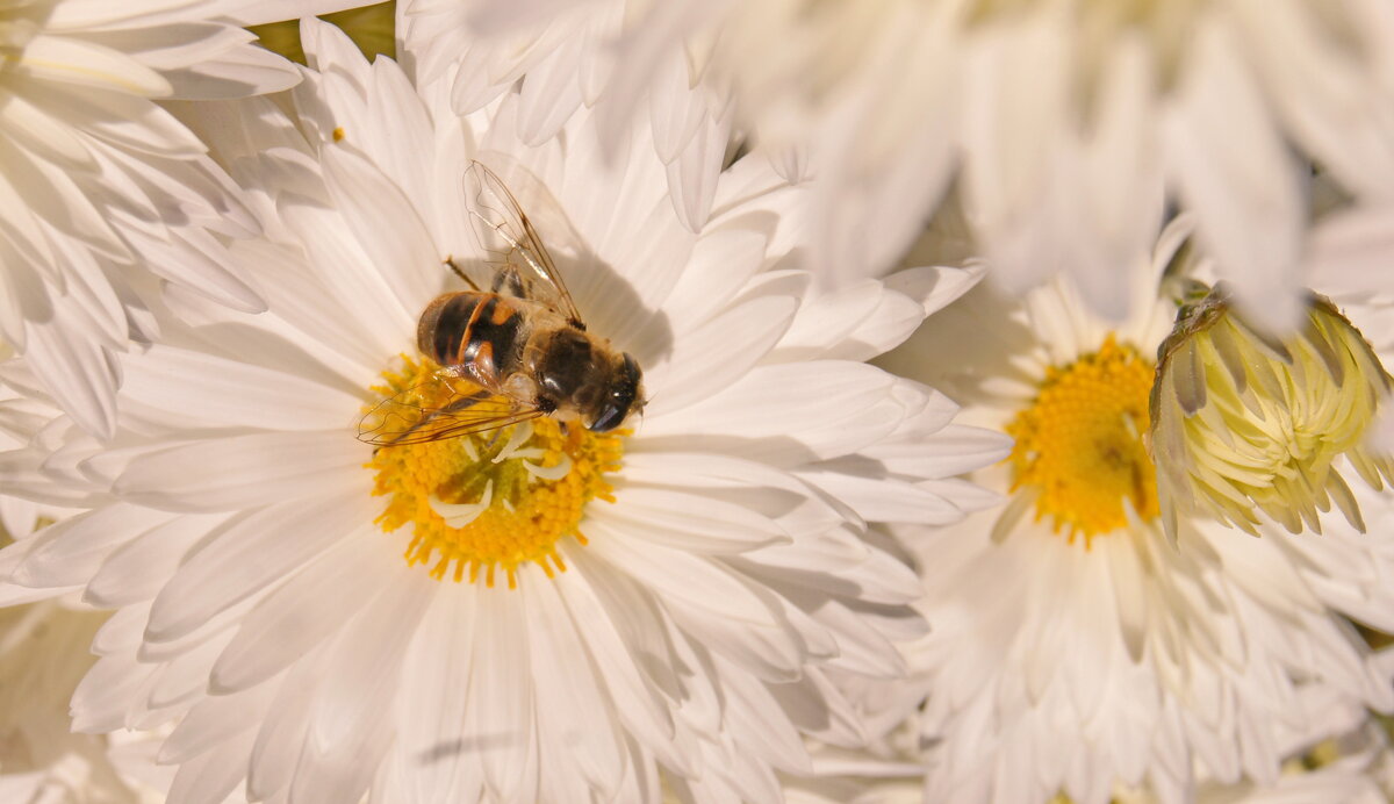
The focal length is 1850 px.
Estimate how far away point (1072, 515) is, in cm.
11.4
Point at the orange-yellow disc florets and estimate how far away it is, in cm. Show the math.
Location: (489, 487)
Opposite edges: (367, 464), (612, 501)
Apparent size = √((612 − 367)² + (501 − 464)²) = 248 px
Physical size ≈ 1.4 cm
Distance from the camera = focal length × physical size ÷ apparent size = 1850 × 1.4 ÷ 248 = 10.4 cm
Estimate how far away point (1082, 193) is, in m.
0.076
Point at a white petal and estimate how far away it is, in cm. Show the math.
Location: (245, 469)
Opposite edges: (114, 487), (365, 459)
Apparent size = √((365 − 114)² + (487 − 459)²) = 253 px
Physical size ≈ 1.3 cm
Distance from the camera = focal length × physical size ÷ apparent size = 1850 × 1.3 ÷ 253 = 9.5 cm
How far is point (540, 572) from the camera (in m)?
0.107
